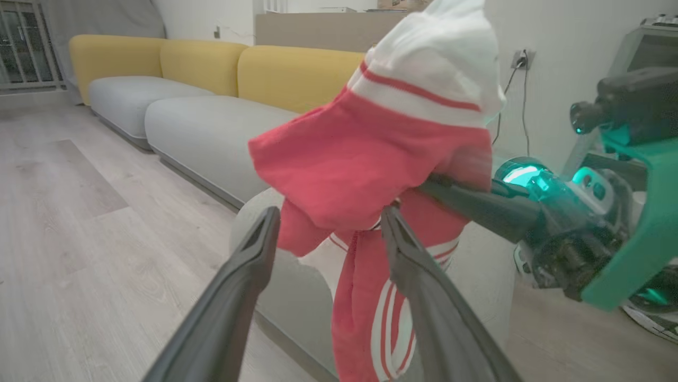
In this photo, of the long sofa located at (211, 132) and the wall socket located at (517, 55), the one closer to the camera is the long sofa.
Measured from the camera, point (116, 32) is 2.46 m away.
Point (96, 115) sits 2.12 m from the camera.
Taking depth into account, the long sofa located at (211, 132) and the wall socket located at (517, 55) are 1.46 m apart.
